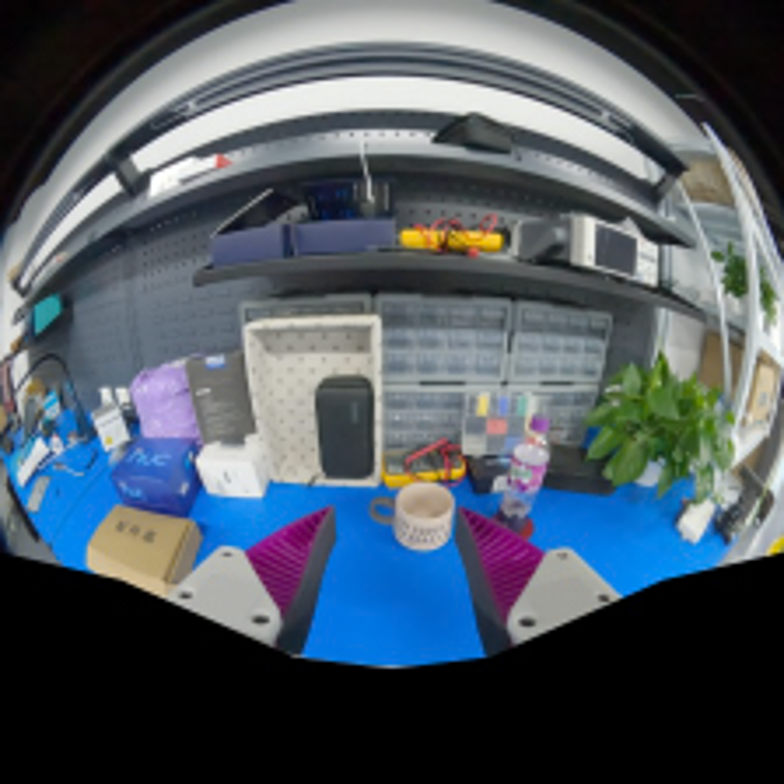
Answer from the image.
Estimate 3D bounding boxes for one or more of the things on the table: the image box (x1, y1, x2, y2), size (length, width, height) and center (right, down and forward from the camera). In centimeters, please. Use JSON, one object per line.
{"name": "beige ceramic mug", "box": [371, 483, 455, 553], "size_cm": [13.9, 9.6, 8.8], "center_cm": [3.6, 21.7, 48.6]}

